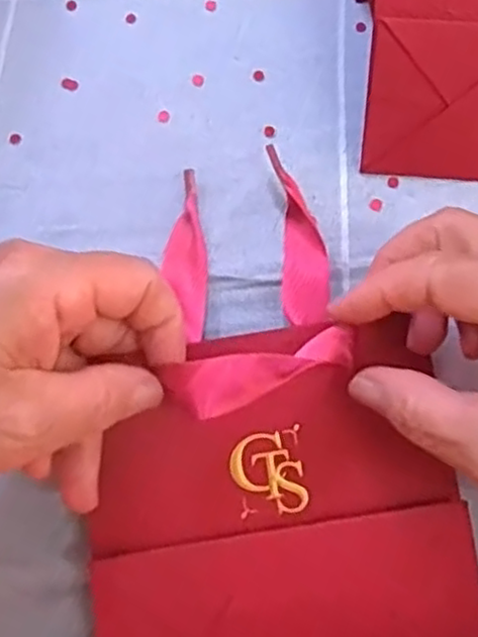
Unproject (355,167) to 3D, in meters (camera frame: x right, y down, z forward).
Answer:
(0.053, -0.069, 0.311)

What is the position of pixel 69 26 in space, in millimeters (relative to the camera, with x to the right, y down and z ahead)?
(-84, -144, 328)

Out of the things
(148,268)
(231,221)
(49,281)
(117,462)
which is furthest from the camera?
(231,221)

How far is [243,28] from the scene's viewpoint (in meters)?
0.33

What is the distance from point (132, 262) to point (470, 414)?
0.12 metres

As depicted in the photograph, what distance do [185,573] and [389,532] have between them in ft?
0.25

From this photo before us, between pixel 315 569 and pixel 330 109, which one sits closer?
pixel 315 569

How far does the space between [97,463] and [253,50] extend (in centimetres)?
19.7

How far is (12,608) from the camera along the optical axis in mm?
293

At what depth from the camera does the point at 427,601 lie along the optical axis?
27.4cm

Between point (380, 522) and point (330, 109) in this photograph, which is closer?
point (380, 522)

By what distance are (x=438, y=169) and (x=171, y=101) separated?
0.417 feet

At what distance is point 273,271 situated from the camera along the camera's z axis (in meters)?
0.30

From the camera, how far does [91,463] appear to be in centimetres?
26.2

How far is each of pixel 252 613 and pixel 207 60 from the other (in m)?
0.23

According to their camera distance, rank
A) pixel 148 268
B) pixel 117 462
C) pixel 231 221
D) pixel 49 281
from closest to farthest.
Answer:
1. pixel 49 281
2. pixel 148 268
3. pixel 117 462
4. pixel 231 221

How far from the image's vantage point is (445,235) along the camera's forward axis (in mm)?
245

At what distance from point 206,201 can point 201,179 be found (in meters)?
0.01

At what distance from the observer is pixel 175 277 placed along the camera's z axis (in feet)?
1.00

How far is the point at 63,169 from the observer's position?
1.039ft

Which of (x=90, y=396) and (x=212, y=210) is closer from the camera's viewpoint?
(x=90, y=396)

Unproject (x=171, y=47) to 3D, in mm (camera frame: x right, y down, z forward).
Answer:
(-33, -131, 324)

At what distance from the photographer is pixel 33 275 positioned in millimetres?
218
